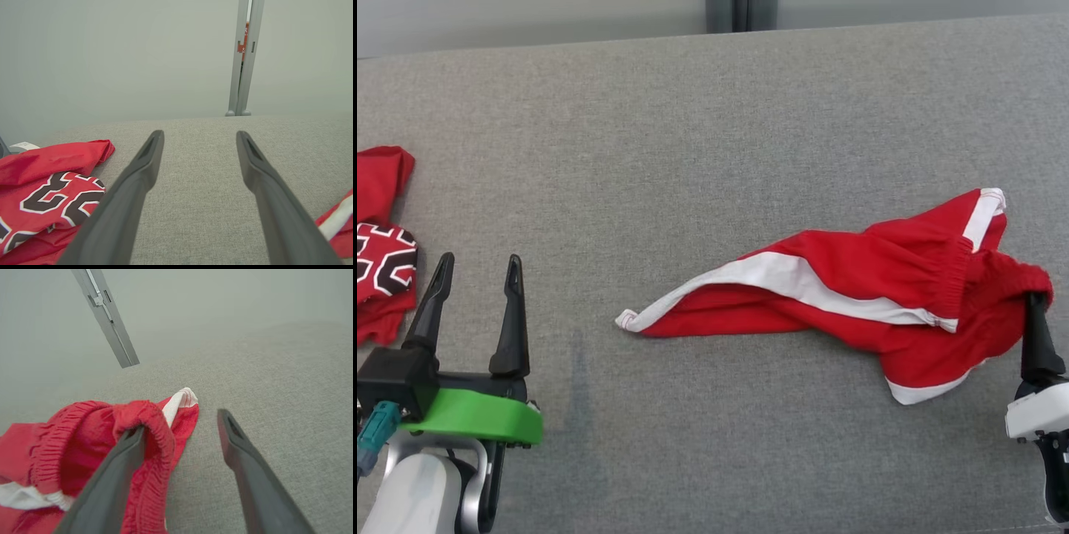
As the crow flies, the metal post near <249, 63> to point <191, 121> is 38.6 cm.
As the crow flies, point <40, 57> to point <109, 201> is 74.9 cm.
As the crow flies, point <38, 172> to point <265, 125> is 38.1 cm.
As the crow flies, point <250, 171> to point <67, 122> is 81.8 cm.
